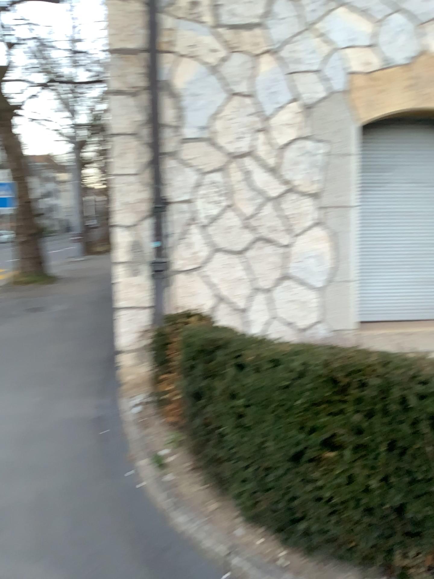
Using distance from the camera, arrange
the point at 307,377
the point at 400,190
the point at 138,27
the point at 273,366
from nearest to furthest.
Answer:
the point at 307,377, the point at 273,366, the point at 138,27, the point at 400,190

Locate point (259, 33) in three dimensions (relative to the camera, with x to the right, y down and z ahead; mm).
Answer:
(371, -2103, 4031)

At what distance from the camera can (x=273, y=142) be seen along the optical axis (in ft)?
13.6

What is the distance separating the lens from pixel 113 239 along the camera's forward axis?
4000 millimetres

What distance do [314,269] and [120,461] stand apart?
7.55ft

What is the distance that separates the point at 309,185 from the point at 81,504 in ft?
9.97

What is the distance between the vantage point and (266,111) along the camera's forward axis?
4.12 m

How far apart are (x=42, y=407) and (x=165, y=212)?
200 cm

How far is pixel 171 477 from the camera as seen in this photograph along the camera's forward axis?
2.72 metres

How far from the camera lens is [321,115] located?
4.22 metres

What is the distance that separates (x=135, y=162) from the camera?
390 cm

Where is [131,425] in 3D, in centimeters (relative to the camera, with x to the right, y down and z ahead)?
(-61, 102, 344)

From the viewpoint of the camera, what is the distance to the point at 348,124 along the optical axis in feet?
14.6

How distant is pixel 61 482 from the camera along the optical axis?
9.54 ft

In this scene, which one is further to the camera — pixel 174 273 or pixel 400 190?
pixel 400 190

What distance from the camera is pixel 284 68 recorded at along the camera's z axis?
410 centimetres

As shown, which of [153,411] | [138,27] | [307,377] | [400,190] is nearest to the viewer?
[307,377]

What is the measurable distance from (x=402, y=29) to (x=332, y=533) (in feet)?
13.5

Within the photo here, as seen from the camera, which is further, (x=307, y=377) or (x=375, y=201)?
(x=375, y=201)

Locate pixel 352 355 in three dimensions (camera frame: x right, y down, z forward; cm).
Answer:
(58, 31, 203)

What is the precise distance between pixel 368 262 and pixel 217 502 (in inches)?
122

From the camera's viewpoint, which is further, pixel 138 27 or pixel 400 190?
pixel 400 190

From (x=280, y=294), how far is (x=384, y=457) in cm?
260
